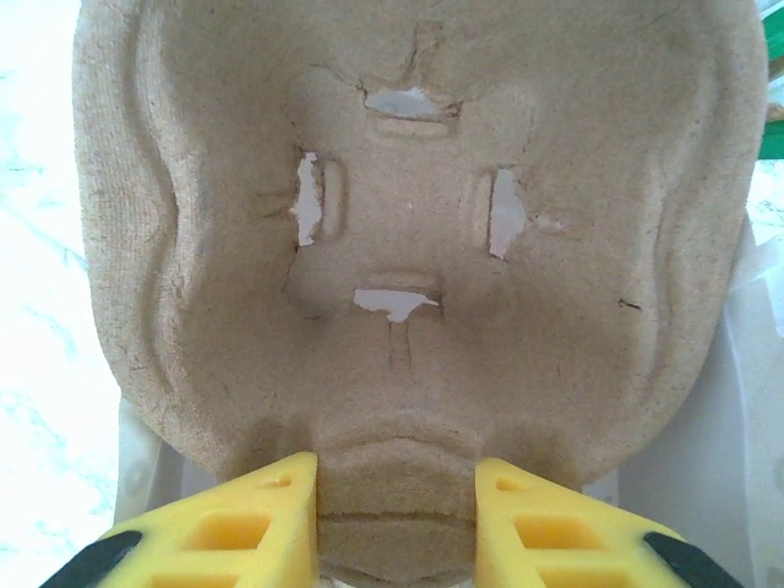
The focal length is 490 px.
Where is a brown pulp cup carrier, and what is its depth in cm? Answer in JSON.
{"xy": [418, 233], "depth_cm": 11.7}
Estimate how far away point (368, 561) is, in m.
0.089
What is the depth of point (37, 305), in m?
0.352
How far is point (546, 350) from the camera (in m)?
0.104
